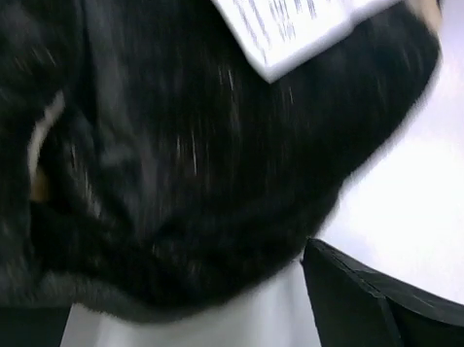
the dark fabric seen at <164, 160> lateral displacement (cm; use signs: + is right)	-0.6
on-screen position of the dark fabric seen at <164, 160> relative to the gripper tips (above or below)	above
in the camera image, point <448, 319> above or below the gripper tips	below
